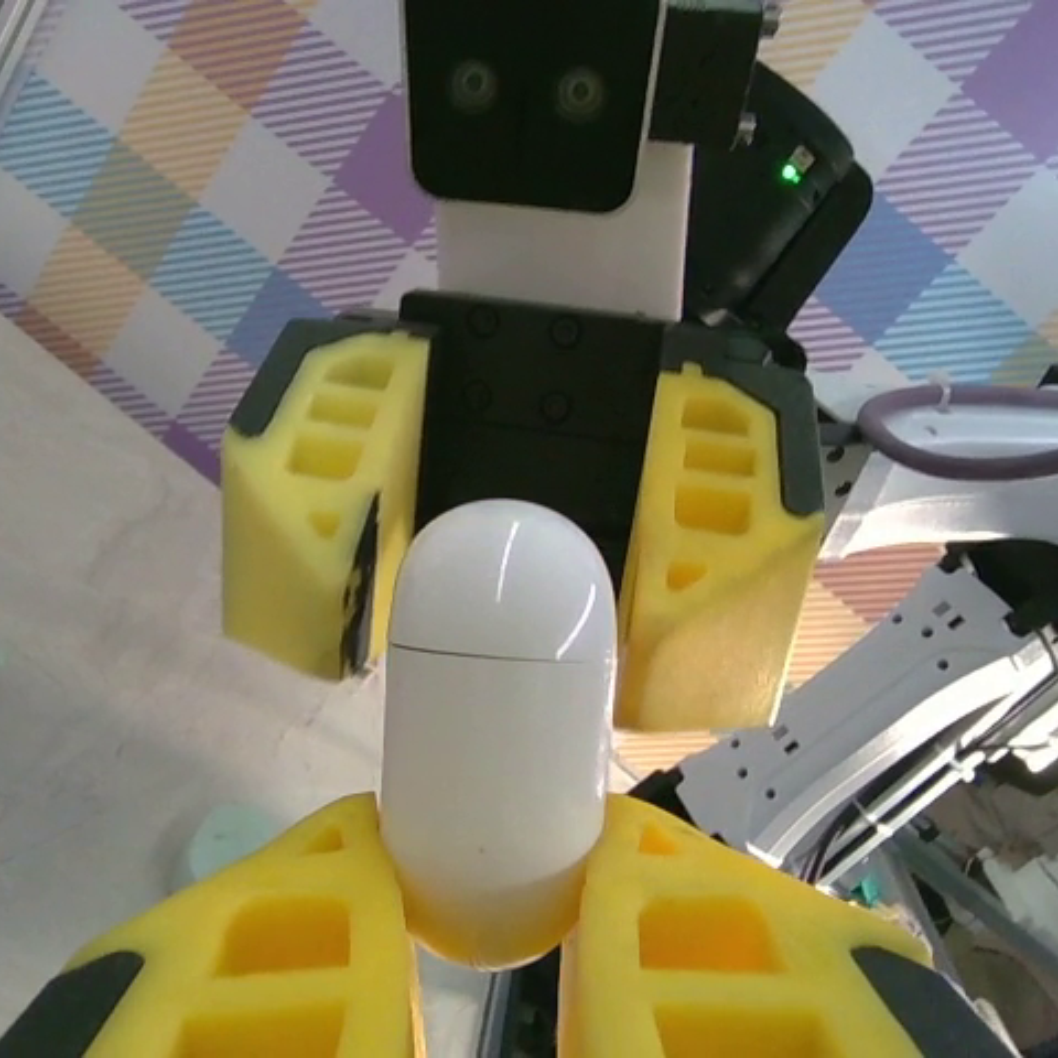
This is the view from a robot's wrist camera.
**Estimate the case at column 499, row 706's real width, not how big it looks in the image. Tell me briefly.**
About 2.1 centimeters across.

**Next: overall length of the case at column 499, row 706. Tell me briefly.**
4.3 centimeters.

